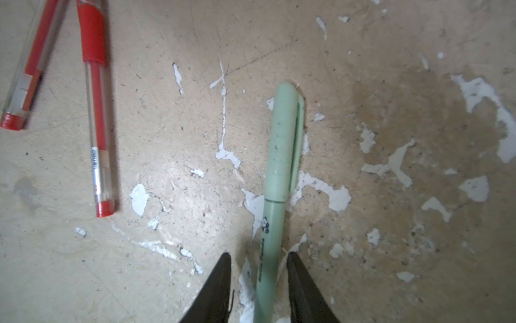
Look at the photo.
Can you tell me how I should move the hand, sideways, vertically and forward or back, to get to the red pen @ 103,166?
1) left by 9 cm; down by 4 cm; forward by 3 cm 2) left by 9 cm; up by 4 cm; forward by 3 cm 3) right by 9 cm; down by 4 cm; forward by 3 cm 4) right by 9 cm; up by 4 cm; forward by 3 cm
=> 2
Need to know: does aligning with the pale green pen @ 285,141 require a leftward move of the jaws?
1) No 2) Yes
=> 1
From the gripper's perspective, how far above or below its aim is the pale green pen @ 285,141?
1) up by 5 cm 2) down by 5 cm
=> 1
